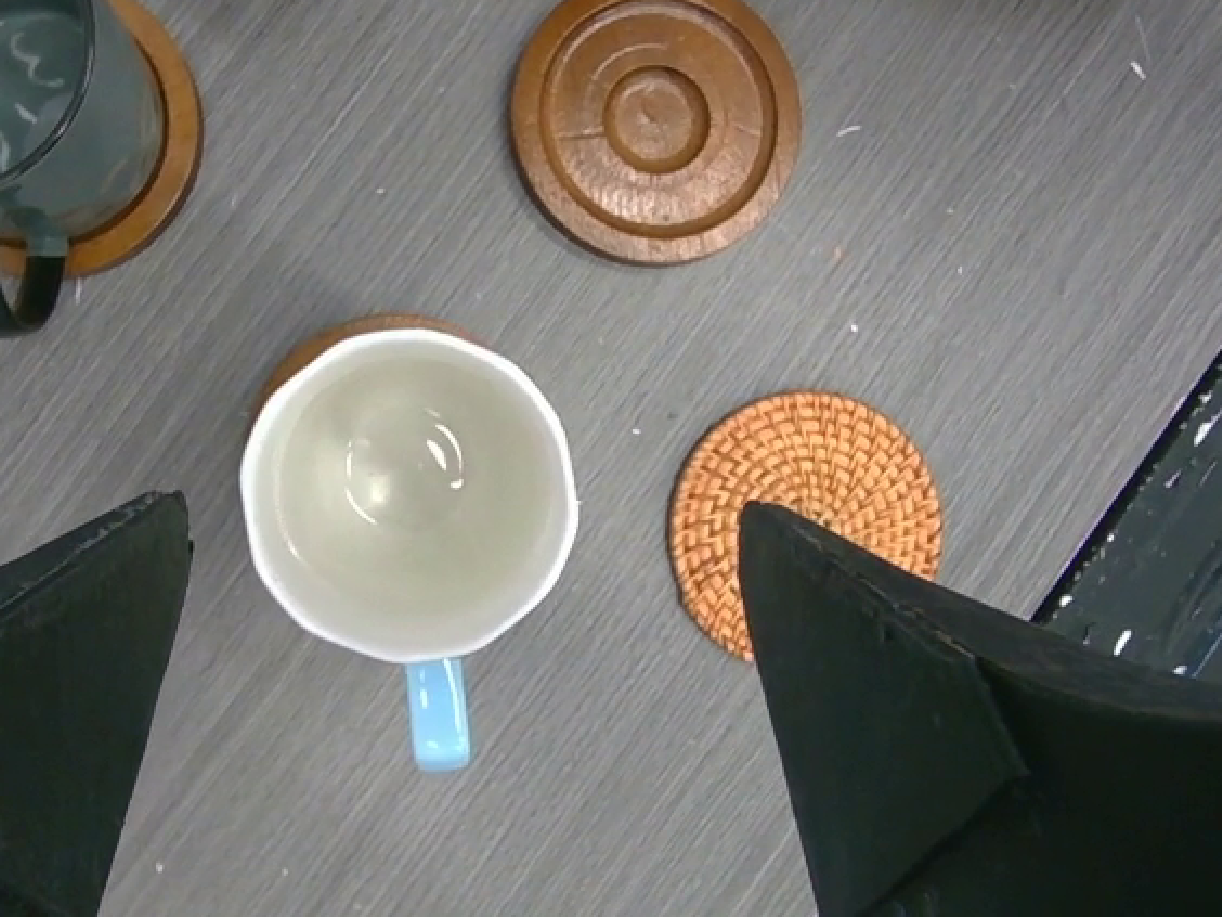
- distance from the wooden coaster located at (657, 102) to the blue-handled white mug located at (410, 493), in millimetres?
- Close to 171 millimetres.
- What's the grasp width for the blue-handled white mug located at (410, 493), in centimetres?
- It's about 8.0 centimetres across.
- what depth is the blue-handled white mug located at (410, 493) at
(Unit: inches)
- 13.0 inches.
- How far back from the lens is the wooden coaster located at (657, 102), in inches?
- The camera is 13.8 inches from the wooden coaster located at (657, 102).
